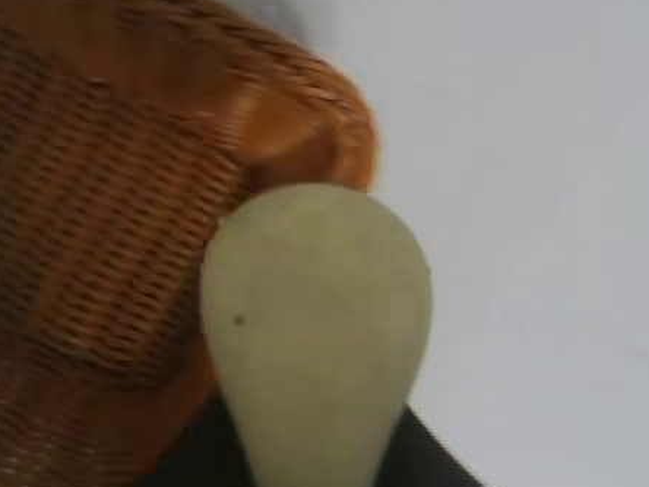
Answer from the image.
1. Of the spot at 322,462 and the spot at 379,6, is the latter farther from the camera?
Yes
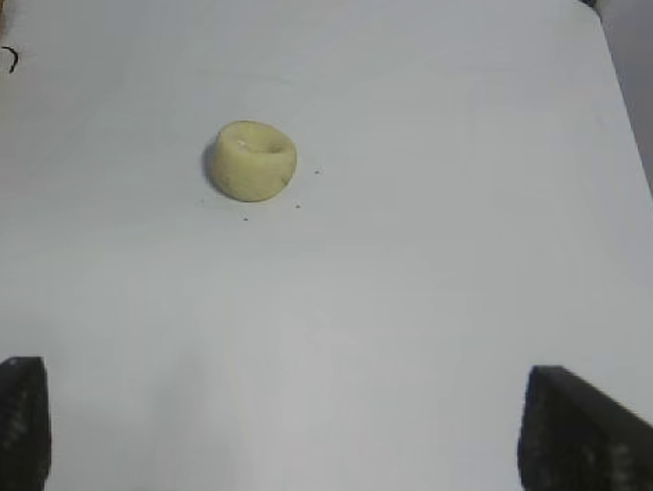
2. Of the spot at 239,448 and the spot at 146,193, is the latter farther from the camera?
Yes
